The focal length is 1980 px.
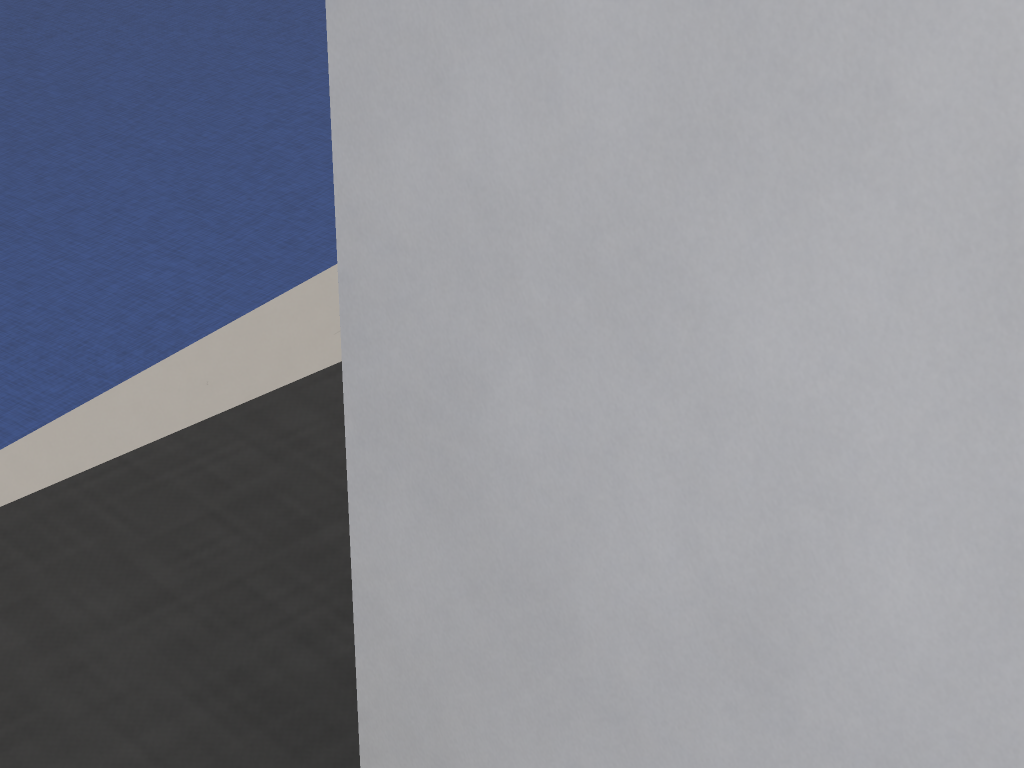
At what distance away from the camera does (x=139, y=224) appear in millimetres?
2673

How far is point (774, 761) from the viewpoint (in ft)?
0.751

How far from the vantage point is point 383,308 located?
0.903 ft

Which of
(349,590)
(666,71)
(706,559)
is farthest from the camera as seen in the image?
(349,590)

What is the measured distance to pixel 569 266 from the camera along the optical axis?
0.234 metres

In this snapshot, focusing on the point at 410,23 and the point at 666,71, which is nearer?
the point at 666,71

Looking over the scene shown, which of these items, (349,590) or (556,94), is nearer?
(556,94)

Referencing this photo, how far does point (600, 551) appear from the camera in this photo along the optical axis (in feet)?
0.810

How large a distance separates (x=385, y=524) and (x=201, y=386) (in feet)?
0.795

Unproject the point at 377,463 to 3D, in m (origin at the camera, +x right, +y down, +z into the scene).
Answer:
(-0.020, 0.012, 0.291)

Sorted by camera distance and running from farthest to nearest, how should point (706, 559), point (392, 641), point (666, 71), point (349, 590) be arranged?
1. point (349, 590)
2. point (392, 641)
3. point (706, 559)
4. point (666, 71)

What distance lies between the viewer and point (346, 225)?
0.277 m

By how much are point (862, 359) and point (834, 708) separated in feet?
0.142

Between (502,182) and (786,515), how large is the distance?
0.185 feet

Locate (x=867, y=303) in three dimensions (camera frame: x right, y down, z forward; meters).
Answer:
(0.035, -0.008, 0.193)

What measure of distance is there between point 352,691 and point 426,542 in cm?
13.9

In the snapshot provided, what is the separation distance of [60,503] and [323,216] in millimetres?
2238

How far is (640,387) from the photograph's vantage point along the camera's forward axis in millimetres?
229

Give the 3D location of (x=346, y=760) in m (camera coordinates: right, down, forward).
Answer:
(-0.033, 0.076, 0.398)

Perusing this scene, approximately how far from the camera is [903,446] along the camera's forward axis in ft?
0.638

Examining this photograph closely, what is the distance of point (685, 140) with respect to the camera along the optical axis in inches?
8.22

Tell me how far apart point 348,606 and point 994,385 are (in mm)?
277
